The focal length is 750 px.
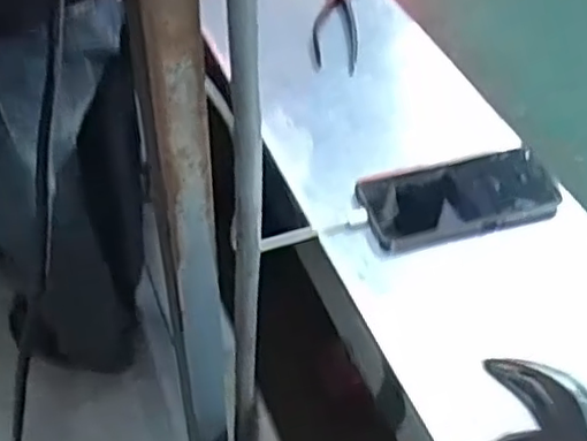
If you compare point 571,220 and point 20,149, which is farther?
point 20,149

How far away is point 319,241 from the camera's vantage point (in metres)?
0.639

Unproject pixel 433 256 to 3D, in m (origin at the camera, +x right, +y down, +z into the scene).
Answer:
(0.119, 0.030, 0.641)

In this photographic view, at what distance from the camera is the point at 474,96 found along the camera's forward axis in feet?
2.499

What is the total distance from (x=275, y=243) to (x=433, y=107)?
226 millimetres

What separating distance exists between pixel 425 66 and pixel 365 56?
0.216 feet

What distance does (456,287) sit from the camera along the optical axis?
0.628m

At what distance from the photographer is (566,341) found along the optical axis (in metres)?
0.588

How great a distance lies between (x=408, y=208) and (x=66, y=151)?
1.570 ft

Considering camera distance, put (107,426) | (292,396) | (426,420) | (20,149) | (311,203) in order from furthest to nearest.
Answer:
1. (107,426)
2. (292,396)
3. (20,149)
4. (311,203)
5. (426,420)

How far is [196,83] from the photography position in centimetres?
37.5

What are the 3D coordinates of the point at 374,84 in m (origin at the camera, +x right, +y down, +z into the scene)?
(0.085, -0.142, 0.785)

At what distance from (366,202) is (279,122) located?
0.423 feet

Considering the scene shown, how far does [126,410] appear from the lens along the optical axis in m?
1.354

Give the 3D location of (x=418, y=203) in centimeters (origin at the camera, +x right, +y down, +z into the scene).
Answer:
(11.0, -1.5, 66.1)

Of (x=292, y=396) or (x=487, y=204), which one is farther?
(x=292, y=396)

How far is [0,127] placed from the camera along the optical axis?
87.4 cm

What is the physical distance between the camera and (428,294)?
0.621 metres

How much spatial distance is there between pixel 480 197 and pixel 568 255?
0.289ft

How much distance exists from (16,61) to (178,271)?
0.454 meters

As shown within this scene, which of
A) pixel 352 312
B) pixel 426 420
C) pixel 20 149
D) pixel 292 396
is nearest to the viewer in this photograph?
pixel 426 420

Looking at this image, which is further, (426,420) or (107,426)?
(107,426)

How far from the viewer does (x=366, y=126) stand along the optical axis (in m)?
0.731
